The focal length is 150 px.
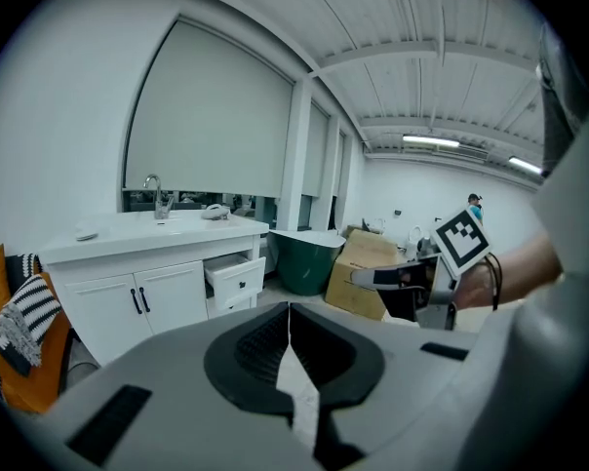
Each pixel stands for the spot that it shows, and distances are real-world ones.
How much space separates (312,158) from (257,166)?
112.8 cm

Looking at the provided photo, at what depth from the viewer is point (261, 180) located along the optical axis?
1.57m

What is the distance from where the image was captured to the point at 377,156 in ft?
11.87

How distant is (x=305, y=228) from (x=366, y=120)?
2.73 m

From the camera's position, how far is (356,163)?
10.895ft

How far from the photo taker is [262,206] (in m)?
2.06

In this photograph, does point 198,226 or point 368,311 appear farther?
point 368,311

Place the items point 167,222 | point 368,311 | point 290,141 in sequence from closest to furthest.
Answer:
point 167,222 < point 368,311 < point 290,141

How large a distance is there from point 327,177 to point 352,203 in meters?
1.39

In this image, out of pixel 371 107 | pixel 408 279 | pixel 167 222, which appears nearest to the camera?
pixel 408 279

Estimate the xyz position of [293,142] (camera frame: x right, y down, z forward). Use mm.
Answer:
(-10, -1157, 1651)

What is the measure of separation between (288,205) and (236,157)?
0.83 m

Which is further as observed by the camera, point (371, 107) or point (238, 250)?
point (371, 107)

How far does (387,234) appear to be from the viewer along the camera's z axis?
3.96m

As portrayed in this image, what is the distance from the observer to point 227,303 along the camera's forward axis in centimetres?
64.5

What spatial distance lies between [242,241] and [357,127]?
137.56 inches

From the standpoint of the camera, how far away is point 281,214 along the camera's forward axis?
1.90 meters

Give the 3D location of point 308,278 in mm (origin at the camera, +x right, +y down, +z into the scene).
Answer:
(135, 406, 1362)

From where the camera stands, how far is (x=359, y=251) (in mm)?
1541

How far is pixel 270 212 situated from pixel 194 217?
137.4 cm

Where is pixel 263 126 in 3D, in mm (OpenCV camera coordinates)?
(-329, -1206, 1373)

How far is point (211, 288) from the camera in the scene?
66.9 cm
